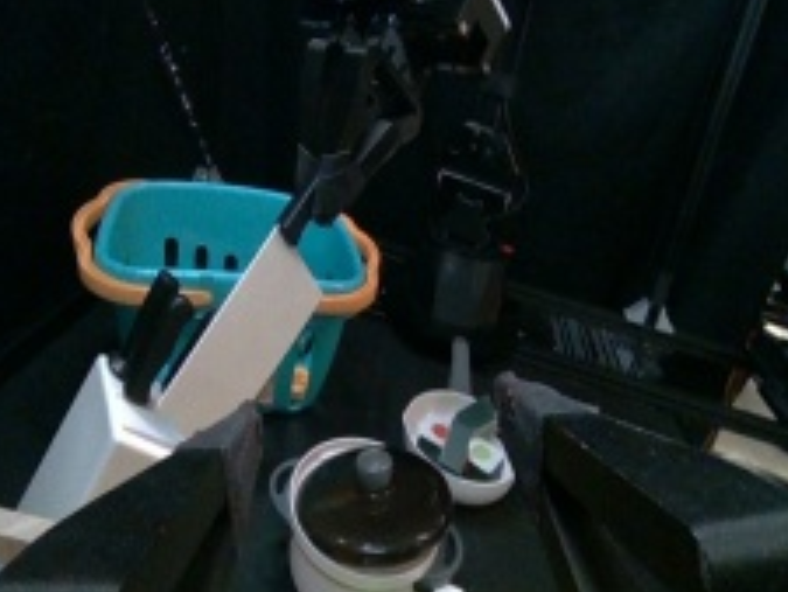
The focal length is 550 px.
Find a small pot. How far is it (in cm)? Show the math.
Position in the image: (372, 530)
Edges: (293, 554), (449, 513)
Span in the image = √((449 - 293)² + (554 - 513)²) = 161 px
Physical span ≈ 9.8 cm
Distance = focal length × physical span / span in the image = 550 × 9.8 / 161 = 33.5 cm
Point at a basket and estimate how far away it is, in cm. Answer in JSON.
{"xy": [208, 236], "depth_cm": 51.9}
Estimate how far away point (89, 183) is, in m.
0.55
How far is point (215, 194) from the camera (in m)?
0.51
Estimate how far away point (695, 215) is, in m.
0.64
